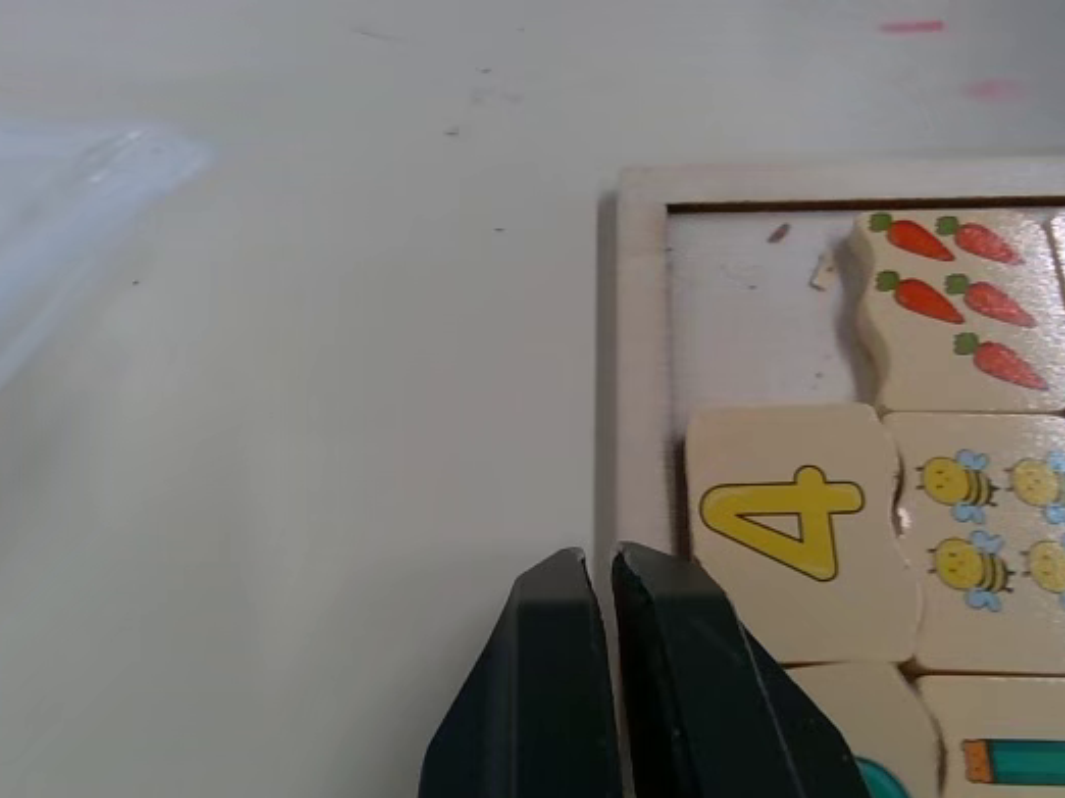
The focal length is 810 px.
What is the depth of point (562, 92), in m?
0.15
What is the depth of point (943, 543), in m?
0.10
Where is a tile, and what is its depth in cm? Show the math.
Pixel: (790, 484)
Opposite edges: (691, 540), (893, 531)
Apparent span = sqrt((893 - 691)^2 + (540 - 531)^2) = 202 px
Real span: about 2.6 cm
Distance from the camera = focal length * real span / apparent span = 810 * 2.6 / 202 = 10.4 cm
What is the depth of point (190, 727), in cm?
10.9
